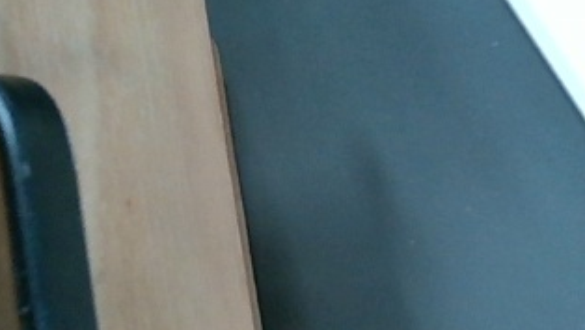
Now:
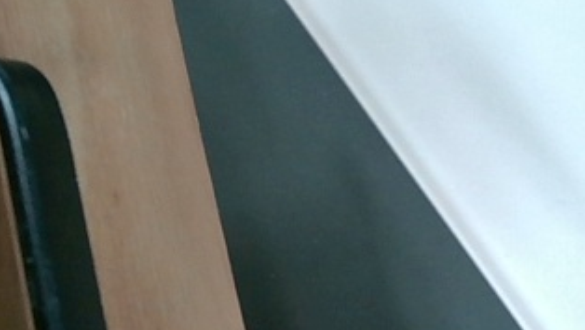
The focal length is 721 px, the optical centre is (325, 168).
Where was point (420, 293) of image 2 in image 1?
out of view
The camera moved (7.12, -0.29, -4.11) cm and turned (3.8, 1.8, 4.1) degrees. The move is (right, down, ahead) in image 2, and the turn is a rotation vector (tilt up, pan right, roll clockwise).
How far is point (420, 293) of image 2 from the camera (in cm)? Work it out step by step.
Match in image 1: out of view, so can't triangulate
Estimated depth ~ 38.7 cm
